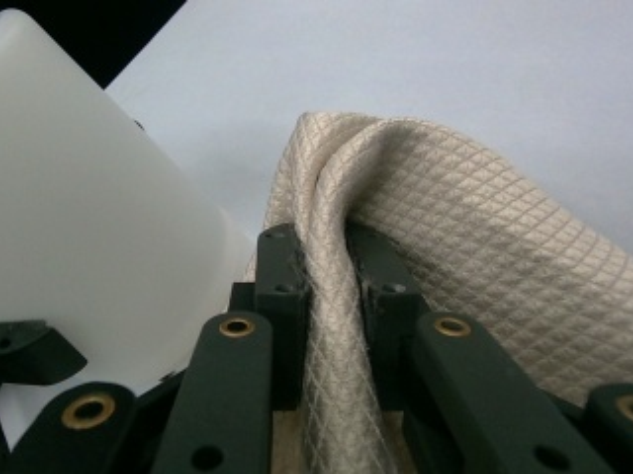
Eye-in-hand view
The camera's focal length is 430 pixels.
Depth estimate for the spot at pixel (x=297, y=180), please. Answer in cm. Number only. 10.4
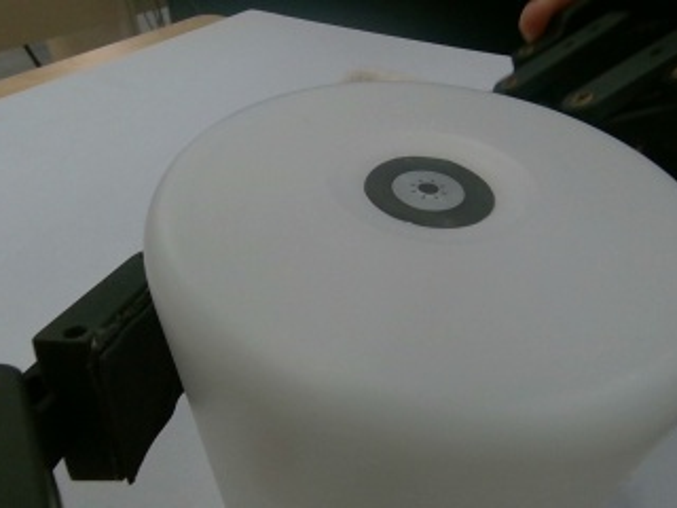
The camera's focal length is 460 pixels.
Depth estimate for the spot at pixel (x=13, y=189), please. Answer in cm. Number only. 27.6
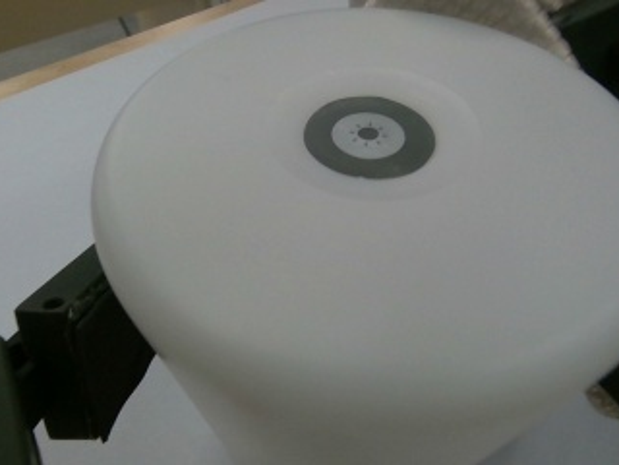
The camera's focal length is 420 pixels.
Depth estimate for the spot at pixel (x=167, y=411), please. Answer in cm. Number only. 16.0
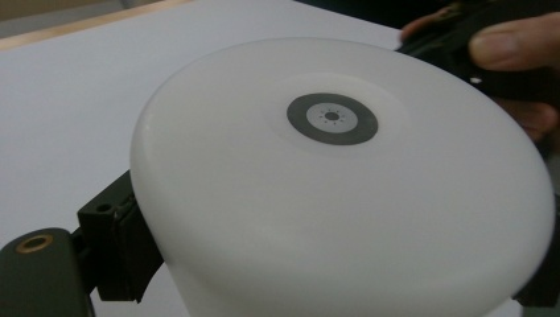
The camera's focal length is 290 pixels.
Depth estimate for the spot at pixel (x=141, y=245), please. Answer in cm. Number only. 7.7
